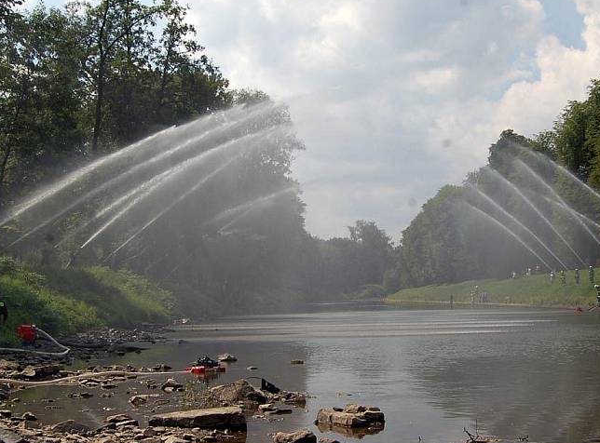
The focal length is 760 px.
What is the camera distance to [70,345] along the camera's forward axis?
1476 inches

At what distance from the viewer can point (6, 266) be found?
47.8m

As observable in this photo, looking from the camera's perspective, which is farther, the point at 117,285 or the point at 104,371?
the point at 117,285

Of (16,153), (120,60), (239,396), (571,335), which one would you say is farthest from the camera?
(120,60)

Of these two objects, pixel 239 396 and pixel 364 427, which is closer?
pixel 364 427

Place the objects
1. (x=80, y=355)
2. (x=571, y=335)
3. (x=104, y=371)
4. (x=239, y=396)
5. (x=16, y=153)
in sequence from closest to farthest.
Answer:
(x=239, y=396) < (x=104, y=371) < (x=80, y=355) < (x=571, y=335) < (x=16, y=153)

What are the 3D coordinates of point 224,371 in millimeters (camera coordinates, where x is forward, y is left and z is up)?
(28131, 2835, -5614)

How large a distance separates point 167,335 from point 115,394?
2975 centimetres

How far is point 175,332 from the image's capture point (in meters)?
55.3

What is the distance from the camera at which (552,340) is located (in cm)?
3898

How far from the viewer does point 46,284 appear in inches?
1992

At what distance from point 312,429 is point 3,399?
9182 mm

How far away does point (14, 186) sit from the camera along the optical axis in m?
59.3

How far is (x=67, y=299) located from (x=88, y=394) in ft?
99.1

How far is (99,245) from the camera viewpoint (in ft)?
259

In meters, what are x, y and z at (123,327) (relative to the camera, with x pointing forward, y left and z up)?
(55.13, 12.92, -7.74)

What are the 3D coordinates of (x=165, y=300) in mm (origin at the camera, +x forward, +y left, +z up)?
(76095, 13585, -7942)

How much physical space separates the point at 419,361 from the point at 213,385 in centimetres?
1036

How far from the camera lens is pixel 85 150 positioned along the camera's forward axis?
234 feet

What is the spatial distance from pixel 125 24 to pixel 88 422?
56722mm

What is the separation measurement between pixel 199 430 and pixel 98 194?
2065 inches

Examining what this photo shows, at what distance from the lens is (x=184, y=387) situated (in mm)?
23222

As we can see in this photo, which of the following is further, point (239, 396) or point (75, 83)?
point (75, 83)
